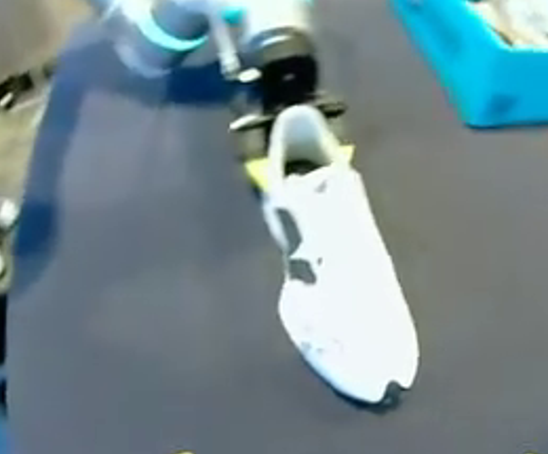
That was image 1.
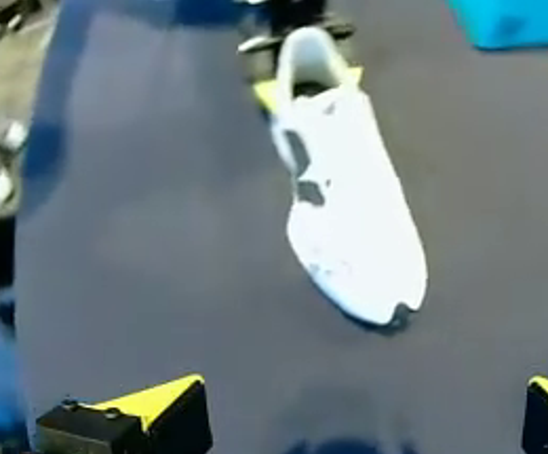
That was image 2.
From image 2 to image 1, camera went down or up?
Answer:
up
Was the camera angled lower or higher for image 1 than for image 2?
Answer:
higher
